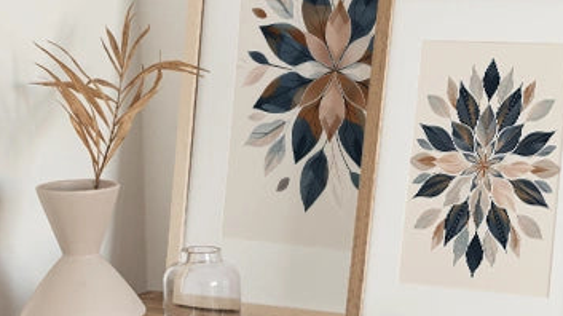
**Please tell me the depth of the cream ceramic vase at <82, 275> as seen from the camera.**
2.00 m.

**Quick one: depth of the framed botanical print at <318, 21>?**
2.16 m.

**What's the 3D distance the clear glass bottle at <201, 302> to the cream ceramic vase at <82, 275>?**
0.13 m.

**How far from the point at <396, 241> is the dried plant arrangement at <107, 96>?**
0.39 m.

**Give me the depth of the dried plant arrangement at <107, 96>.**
2.20 m.

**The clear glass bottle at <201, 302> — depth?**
2.04 m.

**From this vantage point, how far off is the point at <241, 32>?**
2.21 m.

